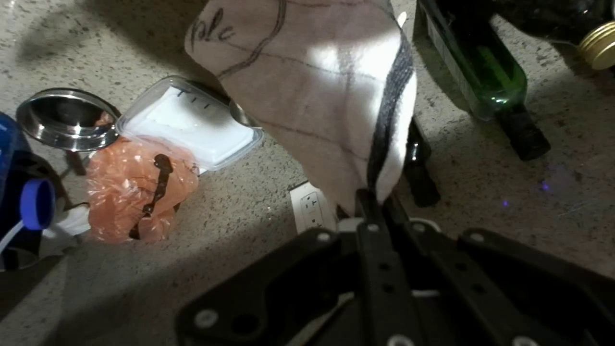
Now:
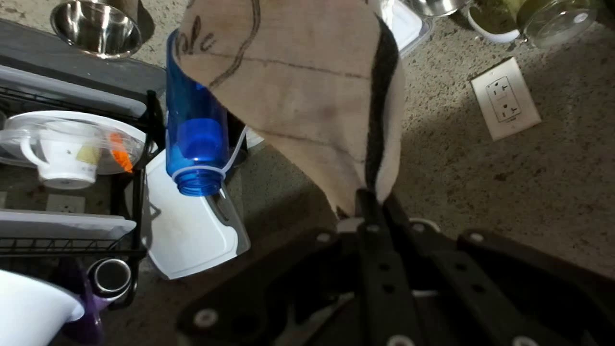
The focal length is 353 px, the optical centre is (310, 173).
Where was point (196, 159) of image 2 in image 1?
out of view
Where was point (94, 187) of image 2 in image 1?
out of view
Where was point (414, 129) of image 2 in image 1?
[240, 232]
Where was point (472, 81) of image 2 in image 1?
[290, 192]
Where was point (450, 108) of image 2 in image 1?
[271, 215]
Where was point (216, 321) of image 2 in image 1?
on the gripper
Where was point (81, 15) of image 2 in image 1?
out of view
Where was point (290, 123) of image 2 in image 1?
moved
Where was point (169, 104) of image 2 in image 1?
out of view
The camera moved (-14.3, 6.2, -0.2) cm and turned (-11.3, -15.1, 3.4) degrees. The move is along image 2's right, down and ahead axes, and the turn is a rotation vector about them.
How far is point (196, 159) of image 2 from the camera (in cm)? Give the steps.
Match in image 1: out of view, so can't triangulate
Depth ≈ 50.7 cm
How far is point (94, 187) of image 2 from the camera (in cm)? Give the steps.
Match in image 1: out of view, so can't triangulate
Depth ≈ 80.8 cm
